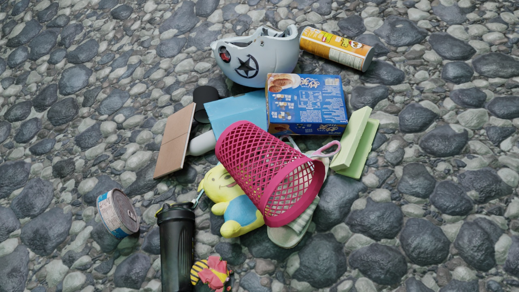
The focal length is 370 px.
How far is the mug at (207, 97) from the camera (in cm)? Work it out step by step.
Endpoints: (207, 85), (207, 123)
Physical size ≈ 11.6 cm
Size in the image = 123 - 85 = 38 px
Distance = focal length * physical size / size in the image = 370 * 11.6 / 38 = 112.9 cm
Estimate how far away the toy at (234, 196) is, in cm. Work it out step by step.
Endpoints: (206, 172), (252, 230)
Physical size ≈ 19.0 cm
Size in the image = sqrt((252 - 206)^2 + (230 - 172)^2) = 74 px
Distance = focal length * physical size / size in the image = 370 * 19.0 / 74 = 95.0 cm
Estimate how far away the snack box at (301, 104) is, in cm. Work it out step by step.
Endpoints: (266, 104), (345, 104)
Physical size ≈ 21.3 cm
Size in the image = 345 - 266 = 79 px
Distance = focal length * physical size / size in the image = 370 * 21.3 / 79 = 99.8 cm
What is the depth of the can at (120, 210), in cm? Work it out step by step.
Endpoints: (107, 191), (128, 235)
Physical size ≈ 12.7 cm
Size in the image = sqrt((128 - 107)^2 + (235 - 191)^2) = 49 px
Distance = focal length * physical size / size in the image = 370 * 12.7 / 49 = 95.9 cm
